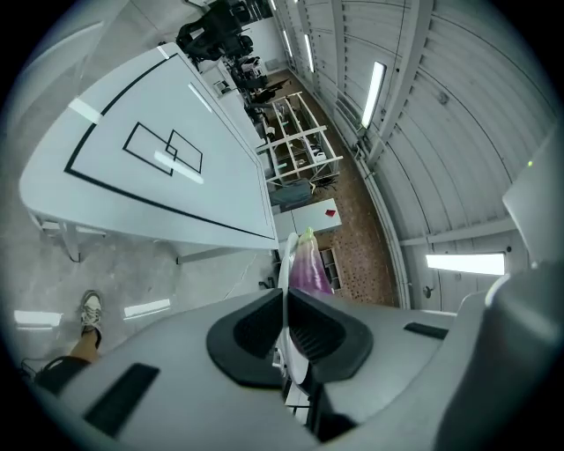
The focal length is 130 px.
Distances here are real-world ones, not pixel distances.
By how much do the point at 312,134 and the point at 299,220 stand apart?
2.523 metres

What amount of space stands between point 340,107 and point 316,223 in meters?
3.218

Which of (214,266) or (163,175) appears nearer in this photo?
(163,175)

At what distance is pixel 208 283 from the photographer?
1.048 metres

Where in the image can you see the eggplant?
(307, 264)

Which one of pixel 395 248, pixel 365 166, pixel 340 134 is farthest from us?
pixel 340 134

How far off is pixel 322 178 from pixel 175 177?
9.872 ft

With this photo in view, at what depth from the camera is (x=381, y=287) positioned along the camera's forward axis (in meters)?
2.383

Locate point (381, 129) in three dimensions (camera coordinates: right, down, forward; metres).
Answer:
(1.738, -1.697, 1.743)

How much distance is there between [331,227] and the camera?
237.7 centimetres

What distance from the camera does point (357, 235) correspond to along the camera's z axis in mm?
2743

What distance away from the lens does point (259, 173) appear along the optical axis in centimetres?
75.5

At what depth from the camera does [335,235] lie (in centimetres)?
284.5

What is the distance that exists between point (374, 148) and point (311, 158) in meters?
1.387

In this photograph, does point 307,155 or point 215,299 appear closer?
point 215,299

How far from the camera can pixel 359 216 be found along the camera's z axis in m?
2.816

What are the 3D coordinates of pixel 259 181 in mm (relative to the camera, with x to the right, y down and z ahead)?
(-135, -238, 723)

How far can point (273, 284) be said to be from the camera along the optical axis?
2.270 m
